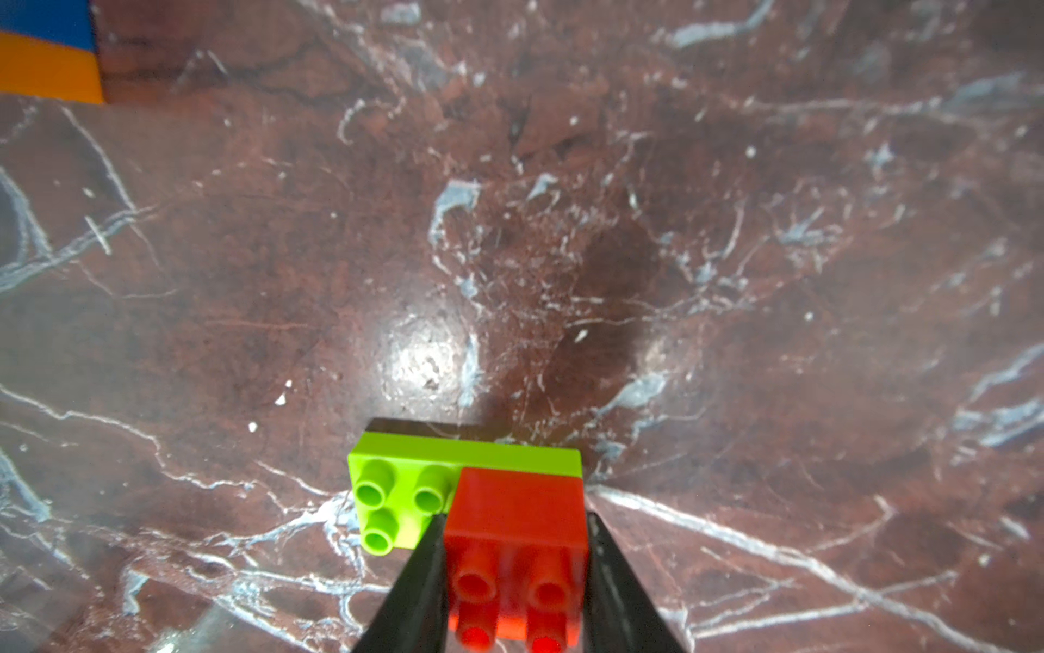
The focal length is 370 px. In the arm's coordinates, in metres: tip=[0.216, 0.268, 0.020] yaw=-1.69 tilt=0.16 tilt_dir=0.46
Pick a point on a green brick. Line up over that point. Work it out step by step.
Green brick: pixel (394, 479)
Spot straight below the gripper: (515, 529)
Gap right in the image ≈ -0.035 m
Gap up in the image ≈ 0.007 m
Image right, in the arm's axes = (cos(yaw), sin(yaw)) = (cos(-1.69), sin(-1.69)) = (-0.119, -0.993)
Image up, in the arm's axes = (-sin(yaw), cos(yaw)) = (0.993, -0.119)
Move = gap right · image right + gap up · image up = -0.035 · (-0.119, -0.993) + 0.007 · (0.993, -0.119) = (0.011, 0.034) m
New position = tip + move = (0.216, 0.268) + (0.011, 0.034) = (0.227, 0.302) m
Length of the move = √(0.011² + 0.034²) = 0.036 m
Lined up before moving (within 0.02 m)? 0.036 ≥ 0.02, so no
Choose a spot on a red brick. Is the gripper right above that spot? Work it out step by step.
Red brick: pixel (519, 503)
Spot straight below the gripper: (515, 529)
Gap right in the image ≈ 0.001 m
Gap up in the image ≈ 0.012 m
Image right, in the arm's axes = (cos(yaw), sin(yaw)) = (cos(-1.69), sin(-1.69)) = (-0.119, -0.993)
Image up, in the arm's axes = (-sin(yaw), cos(yaw)) = (0.993, -0.119)
Move = gap right · image right + gap up · image up = 0.001 · (-0.119, -0.993) + 0.012 · (0.993, -0.119) = (0.012, -0.002) m
New position = tip + move = (0.216, 0.268) + (0.012, -0.002) = (0.228, 0.266) m
Length of the move = √(0.012² + (-0.002)²) = 0.012 m
Lined up (within 0.02 m)? 0.012 < 0.02, so yes
